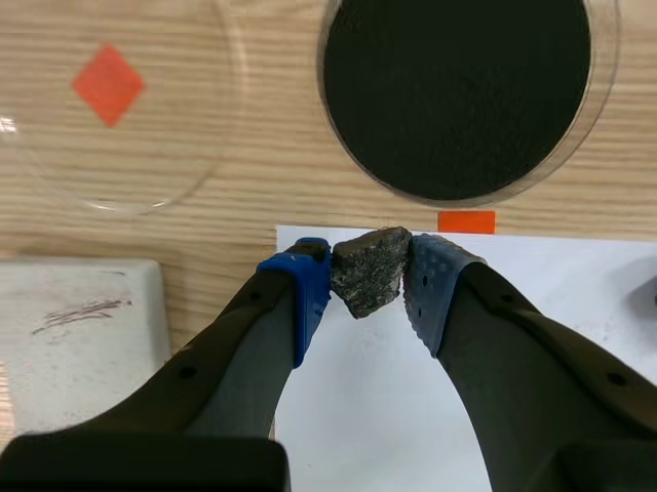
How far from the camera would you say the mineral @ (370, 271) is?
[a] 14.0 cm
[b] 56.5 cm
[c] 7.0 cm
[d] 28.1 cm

a

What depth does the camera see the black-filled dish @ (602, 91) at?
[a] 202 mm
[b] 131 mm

b

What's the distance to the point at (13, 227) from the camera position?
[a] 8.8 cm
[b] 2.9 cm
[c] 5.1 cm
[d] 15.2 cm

d

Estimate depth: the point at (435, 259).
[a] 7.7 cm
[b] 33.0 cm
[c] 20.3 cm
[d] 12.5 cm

d

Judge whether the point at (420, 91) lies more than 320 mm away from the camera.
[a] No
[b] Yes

a

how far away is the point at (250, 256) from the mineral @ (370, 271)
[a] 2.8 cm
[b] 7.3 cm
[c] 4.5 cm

c

